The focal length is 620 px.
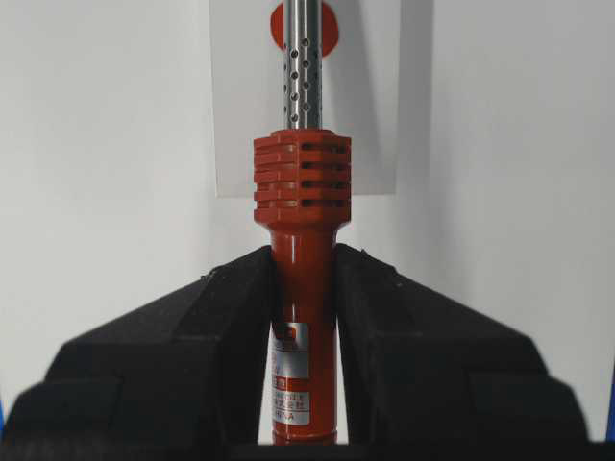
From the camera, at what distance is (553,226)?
0.693 feet

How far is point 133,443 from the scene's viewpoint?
66 millimetres

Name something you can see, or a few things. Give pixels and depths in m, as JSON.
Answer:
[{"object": "silver shaft", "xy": [303, 67], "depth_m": 0.153}, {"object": "red-orange handle", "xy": [303, 289], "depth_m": 0.150}, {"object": "ribbed collar", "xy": [300, 183], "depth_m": 0.146}]

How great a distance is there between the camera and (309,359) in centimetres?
15.0

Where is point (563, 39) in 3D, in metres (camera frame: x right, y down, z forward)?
(0.083, -0.063, 0.198)

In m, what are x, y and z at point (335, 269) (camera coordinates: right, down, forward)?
(0.008, 0.007, 0.151)

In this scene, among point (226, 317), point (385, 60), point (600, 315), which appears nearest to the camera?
point (226, 317)

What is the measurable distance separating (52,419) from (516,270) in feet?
0.581

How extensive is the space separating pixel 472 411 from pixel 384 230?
140 mm

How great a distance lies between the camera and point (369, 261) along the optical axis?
0.135 m

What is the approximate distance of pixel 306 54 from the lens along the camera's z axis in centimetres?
15.3

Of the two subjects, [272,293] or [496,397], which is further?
[272,293]

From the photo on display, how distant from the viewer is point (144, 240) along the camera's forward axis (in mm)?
211

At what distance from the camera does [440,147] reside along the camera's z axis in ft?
0.672

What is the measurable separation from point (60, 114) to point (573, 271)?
0.589 ft

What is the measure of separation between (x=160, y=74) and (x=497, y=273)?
0.130m

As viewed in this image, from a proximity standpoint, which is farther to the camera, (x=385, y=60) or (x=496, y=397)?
(x=385, y=60)

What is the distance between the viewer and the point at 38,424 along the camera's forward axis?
0.069 m
